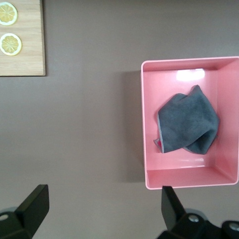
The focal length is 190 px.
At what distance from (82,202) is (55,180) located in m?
0.108

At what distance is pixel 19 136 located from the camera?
0.570m

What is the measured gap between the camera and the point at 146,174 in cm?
48.9

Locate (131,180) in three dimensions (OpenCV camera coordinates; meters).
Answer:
(0.036, 0.189, 0.594)

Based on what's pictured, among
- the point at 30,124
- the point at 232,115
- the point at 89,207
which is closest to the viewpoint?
the point at 232,115

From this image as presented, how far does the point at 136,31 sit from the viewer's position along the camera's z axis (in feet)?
1.756

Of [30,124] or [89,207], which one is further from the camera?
[89,207]

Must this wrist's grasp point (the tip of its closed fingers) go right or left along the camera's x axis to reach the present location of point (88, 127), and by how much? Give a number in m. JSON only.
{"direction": "left", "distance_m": 0.081}

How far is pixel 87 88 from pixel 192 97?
29.7 cm

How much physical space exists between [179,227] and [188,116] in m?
0.487

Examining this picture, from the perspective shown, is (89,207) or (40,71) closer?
(40,71)

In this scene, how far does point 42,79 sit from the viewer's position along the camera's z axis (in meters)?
0.549

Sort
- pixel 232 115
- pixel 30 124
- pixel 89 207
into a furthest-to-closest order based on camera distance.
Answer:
pixel 89 207
pixel 30 124
pixel 232 115

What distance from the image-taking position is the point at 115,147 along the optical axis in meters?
0.580

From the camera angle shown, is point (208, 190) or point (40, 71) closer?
point (40, 71)

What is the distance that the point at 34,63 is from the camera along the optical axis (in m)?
0.530

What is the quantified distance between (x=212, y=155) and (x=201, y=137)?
0.083m

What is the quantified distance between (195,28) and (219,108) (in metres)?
0.236

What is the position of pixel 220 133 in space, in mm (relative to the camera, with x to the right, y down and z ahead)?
(297, 40, 564)

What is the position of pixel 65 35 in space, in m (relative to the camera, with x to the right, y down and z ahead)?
(-0.149, -0.233, 0.534)

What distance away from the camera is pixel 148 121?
0.571 meters

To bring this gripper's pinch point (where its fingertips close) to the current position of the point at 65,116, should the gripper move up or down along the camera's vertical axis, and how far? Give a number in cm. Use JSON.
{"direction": "up", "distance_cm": 7.0}

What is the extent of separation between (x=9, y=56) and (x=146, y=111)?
0.411 metres

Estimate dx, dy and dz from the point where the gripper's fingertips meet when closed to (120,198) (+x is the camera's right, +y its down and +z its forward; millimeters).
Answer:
(13, 185, 437)

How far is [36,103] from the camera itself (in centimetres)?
55.8

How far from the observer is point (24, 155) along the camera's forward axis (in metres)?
0.578

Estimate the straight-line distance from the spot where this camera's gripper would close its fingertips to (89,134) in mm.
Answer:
416
